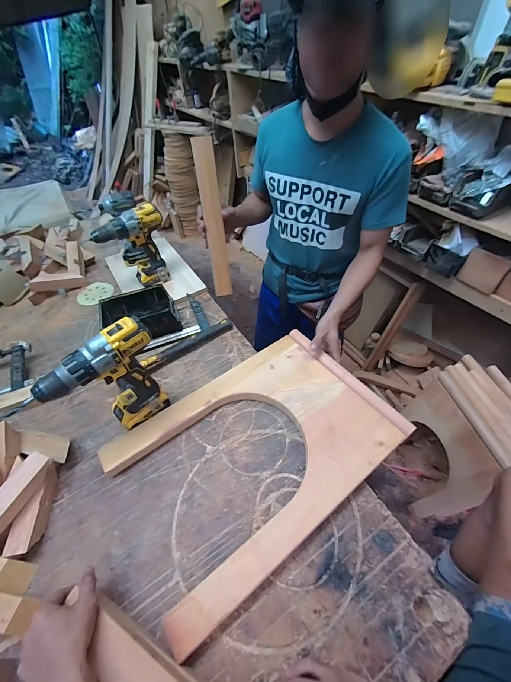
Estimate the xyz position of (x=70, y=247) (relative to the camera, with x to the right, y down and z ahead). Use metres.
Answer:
(-0.644, -0.326, 0.993)

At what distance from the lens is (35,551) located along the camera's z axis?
51.4 centimetres

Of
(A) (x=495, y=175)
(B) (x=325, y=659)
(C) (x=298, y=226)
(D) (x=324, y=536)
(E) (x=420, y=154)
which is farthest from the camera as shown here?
(E) (x=420, y=154)

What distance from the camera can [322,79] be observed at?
0.553 m

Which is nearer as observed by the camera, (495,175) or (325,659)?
(325,659)

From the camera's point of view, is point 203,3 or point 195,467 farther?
point 203,3

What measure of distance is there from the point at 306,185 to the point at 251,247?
1849 millimetres

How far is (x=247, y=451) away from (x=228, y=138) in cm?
222.9

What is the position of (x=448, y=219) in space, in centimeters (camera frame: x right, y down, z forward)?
(70.5, -44.3, 104.3)

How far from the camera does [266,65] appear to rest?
143.3cm

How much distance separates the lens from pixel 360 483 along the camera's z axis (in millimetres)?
541

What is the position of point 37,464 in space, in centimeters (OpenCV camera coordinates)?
(-42.0, 23.7, 55.1)

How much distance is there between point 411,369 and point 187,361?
4.279ft

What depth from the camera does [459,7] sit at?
0.914m

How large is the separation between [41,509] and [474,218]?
1.407 meters

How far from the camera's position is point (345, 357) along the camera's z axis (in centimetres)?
171.8

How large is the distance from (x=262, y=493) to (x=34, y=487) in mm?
432

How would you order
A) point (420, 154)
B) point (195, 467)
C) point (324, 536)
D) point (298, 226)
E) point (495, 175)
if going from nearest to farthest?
point (324, 536) < point (195, 467) < point (298, 226) < point (495, 175) < point (420, 154)

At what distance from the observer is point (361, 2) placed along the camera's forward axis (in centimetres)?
47.1

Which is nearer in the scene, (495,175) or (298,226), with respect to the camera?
(298,226)

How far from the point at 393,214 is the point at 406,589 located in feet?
2.580

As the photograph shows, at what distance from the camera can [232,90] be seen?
1676 mm

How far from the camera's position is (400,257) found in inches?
50.88
